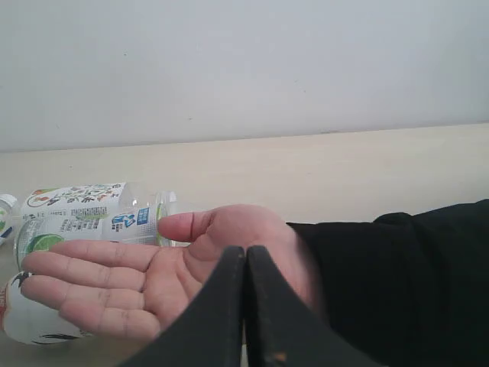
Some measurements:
[request] Counting pixel columns from the left edge, does the black sleeve @ (405, 277) sit in a higher-numbered column than the bottle @ (29, 323)?
[reply] yes
[request] Which way should the gripper move sideways to bump into the black sleeve @ (405, 277), left or right, from the camera's view?
[reply] right
[request] With view-space z negative in front of the camera, would the bottle @ (29, 323) or the black sleeve @ (405, 277) have a z of greater magnitude? Answer the black sleeve @ (405, 277) or the bottle @ (29, 323).
[reply] the bottle
[request] With +z pointing forward from the camera, does the bottle @ (29, 323) have the greater z coordinate compared with the black sleeve @ (405, 277)?
[reply] yes
